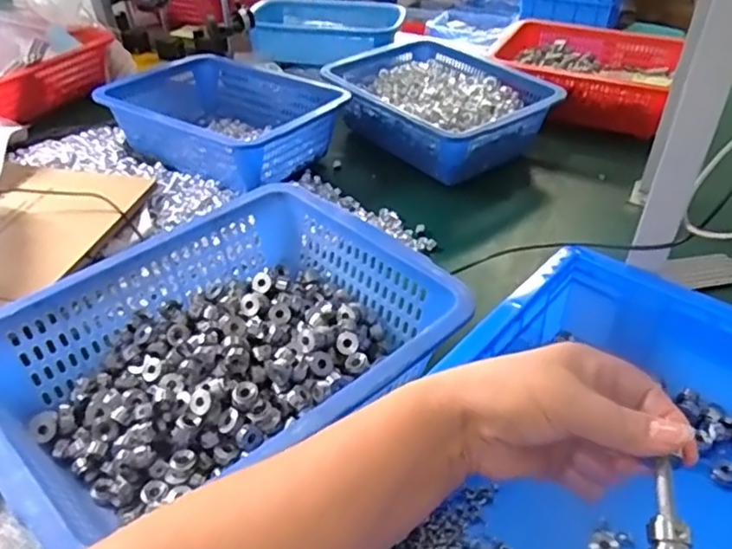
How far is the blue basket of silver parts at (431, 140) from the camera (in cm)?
94.6
